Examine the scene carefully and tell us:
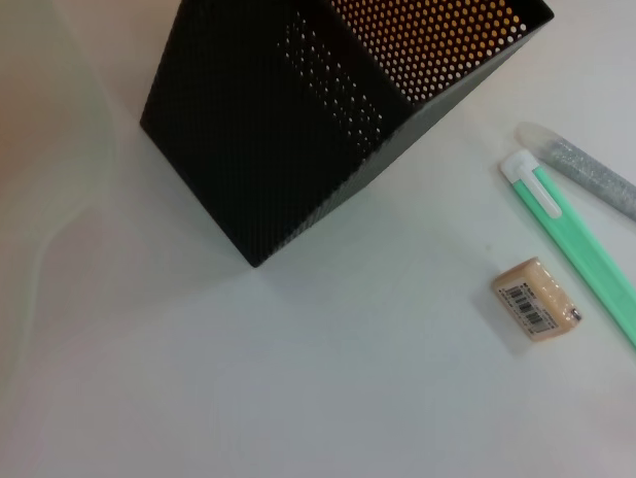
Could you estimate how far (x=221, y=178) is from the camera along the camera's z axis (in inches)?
8.46

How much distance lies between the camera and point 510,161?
30.8cm

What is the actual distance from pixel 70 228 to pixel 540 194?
0.690 ft

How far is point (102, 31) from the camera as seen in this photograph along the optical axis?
0.246 m

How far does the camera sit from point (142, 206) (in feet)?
0.737

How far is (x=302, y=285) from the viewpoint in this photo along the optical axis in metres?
0.240

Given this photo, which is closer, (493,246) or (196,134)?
(196,134)

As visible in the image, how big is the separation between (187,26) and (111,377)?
110 mm

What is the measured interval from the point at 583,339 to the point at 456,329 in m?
0.070

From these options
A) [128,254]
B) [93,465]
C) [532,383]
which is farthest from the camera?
[532,383]

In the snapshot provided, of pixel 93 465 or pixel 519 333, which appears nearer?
pixel 93 465

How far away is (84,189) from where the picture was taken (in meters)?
0.218

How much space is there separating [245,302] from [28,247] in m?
0.074

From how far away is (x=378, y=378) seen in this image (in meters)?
0.238

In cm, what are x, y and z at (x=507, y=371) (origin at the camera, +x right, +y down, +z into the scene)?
(7.9, 5.6, 26.5)

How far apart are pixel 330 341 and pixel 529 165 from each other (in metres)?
0.139

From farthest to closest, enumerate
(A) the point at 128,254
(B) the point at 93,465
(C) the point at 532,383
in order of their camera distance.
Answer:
(C) the point at 532,383
(A) the point at 128,254
(B) the point at 93,465

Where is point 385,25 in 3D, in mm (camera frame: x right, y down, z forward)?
(23, -73, 217)

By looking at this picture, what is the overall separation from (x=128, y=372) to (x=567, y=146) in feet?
0.789

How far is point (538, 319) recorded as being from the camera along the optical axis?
269mm

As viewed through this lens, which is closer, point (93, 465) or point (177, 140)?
point (93, 465)

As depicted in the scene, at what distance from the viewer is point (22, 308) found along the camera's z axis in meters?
0.195

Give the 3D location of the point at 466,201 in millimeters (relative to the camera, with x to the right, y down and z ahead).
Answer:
(69, -18, 293)
